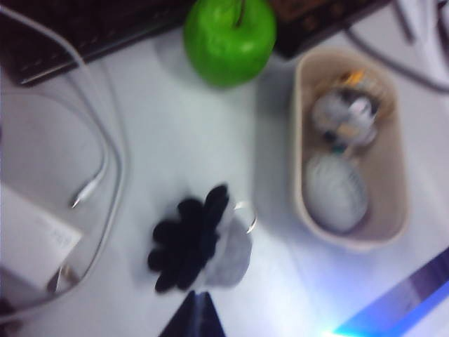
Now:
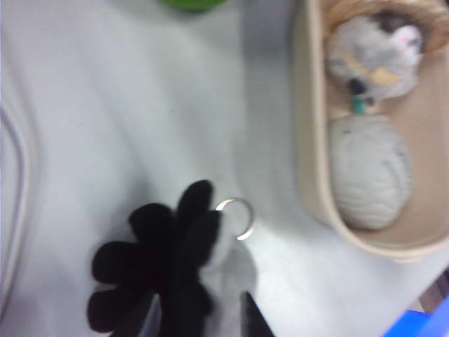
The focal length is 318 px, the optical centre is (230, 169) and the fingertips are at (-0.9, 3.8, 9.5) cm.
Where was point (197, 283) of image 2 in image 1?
[213, 234]
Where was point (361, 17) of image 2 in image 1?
[332, 93]
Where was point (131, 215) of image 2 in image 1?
[178, 205]
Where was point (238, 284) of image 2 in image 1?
[239, 242]
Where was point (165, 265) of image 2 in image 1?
[196, 234]
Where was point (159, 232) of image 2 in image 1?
[195, 214]
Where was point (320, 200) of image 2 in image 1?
[294, 202]
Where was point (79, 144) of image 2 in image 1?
[152, 161]
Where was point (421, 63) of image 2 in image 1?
[374, 123]
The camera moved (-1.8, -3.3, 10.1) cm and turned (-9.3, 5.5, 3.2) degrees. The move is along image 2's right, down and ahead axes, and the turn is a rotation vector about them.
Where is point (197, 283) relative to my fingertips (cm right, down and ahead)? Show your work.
Match in image 1: (213, 234)
Lens distortion: small
With the camera's turn undone = (213, 234) rotated by (9.3, -5.5, -3.2) degrees = (185, 184)
Disparity in y = 184 − 283 = -99 px
Pixels from centre = 184 − 169 = 15 px
Depth = (focal length × move down − pixels from centre × move ahead) / disparity = (318 × (-3.3) − 15 × 10.1) / (-99) = (-1049.4 − 151.5) / (-99) = -1200.9 / (-99) = 12.1 cm
Right of the camera = (x − centre x) × depth / focal length = (197 − 230) × 12.1 / 318 = -1.3 cm
Down from the camera = (y − centre y) × depth / focal length = (283 − 169) × 12.1 / 318 = 4.3 cm
From the fingertips = (right, down, depth) − fingertips = (-1.3, 4.3, 12.1) − (-0.9, 3.8, 9.5) = (-0.4, 0.5, 2.6) cm
Would closing now pinch that exact spot? no
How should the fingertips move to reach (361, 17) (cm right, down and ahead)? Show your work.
Match in image 1: (332, 93)
Lens distortion: small
With the camera's turn undone = (332, 93) rotated by (9.3, -5.5, -3.2) degrees = (298, 33)
Disparity in x = 298 − 361 = -63 px
Pixels from centre = 298 − 230 = 68 px
Depth = (focal length × move right − pixels from centre × move ahead) / disparity = (318 × (-1.8) − 68 × 10.1) / (-63) = (-572.4 − 686.8) / (-63) = -1259.2 / (-63) = 20.0 cm
Right of the camera = (x − centre x) × depth / focal length = (361 − 230) × 20.0 / 318 = 8.2 cm
Down from the camera = (y − centre y) × depth / focal length = (17 − 169) × 20.0 / 318 = -9.6 cm
From the fingertips = (right, down, depth) − fingertips = (8.2, -9.6, 20.0) − (-0.9, 3.8, 9.5) = (9.1, -13.4, 10.5) cm
Would closing now pinch that exact spot? no
